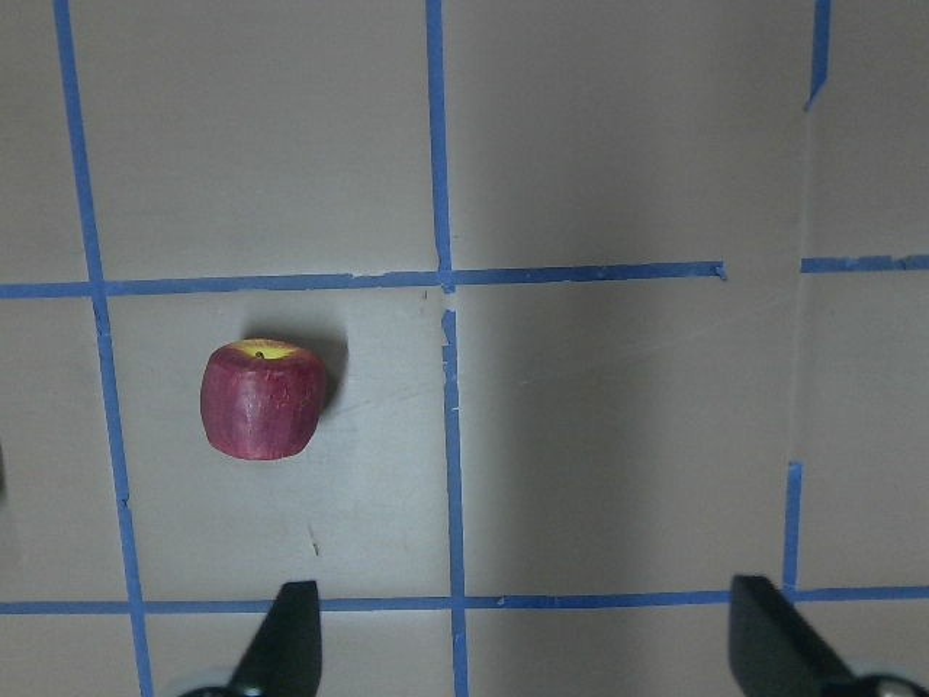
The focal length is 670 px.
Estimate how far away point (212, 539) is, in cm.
49.4
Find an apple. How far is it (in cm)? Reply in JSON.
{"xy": [263, 391], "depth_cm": 40.0}
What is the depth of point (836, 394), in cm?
46.2
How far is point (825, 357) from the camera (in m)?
0.458
